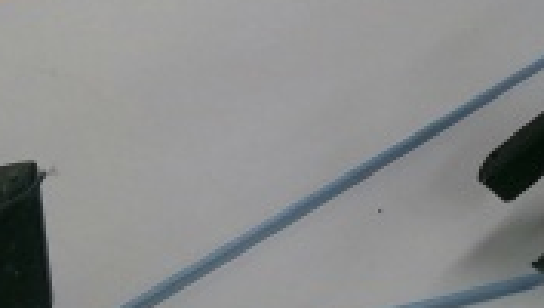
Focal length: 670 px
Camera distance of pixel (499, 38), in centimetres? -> 42.5
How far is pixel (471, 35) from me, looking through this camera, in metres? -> 0.426
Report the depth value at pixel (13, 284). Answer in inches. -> 3.3
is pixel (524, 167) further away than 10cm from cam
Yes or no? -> Yes
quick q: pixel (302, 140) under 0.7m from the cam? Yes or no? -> Yes
